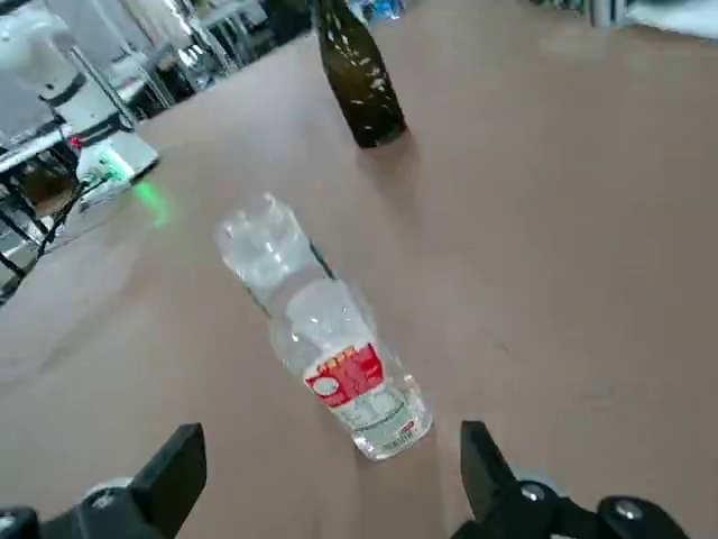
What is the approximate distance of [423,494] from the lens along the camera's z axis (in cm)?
27.8

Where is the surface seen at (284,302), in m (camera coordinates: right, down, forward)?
(-0.036, 0.015, 0.203)

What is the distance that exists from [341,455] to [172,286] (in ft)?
1.320

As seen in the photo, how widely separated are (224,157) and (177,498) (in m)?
0.922

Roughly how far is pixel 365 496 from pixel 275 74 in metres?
1.328

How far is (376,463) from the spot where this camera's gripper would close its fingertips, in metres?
0.171

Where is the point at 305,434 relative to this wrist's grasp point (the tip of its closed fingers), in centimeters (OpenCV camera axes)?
(-3.5, 7.6, 19.2)

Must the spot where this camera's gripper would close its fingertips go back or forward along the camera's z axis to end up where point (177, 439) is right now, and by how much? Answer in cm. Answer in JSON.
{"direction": "back", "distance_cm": 2.8}

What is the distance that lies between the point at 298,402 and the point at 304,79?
1021 mm

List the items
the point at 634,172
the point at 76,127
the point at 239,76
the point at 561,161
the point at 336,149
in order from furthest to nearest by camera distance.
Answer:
the point at 239,76 > the point at 76,127 > the point at 336,149 > the point at 561,161 > the point at 634,172

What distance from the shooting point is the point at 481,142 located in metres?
0.564

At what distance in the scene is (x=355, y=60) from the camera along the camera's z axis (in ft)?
1.965

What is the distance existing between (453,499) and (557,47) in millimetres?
691

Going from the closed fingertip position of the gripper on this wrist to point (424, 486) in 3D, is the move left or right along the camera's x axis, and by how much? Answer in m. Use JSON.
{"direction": "right", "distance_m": 0.050}

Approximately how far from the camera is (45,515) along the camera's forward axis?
39.4cm

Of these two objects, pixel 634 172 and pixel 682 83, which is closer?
pixel 634 172

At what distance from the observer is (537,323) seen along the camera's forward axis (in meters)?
0.336

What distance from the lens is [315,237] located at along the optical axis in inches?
21.91

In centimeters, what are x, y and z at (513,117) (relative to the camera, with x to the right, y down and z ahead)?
(20.4, -20.5, 57.6)

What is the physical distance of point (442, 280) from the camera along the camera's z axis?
411 mm

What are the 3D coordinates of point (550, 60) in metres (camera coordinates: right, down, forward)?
(0.289, -0.322, 0.656)

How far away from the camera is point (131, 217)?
91.1 cm

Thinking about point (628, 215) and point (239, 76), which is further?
point (239, 76)

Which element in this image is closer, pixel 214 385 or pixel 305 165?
pixel 214 385

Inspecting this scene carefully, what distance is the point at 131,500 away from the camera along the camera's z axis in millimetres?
97

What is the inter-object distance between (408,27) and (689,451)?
1.151 metres

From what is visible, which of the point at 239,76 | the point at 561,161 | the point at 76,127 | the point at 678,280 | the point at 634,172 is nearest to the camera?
the point at 678,280
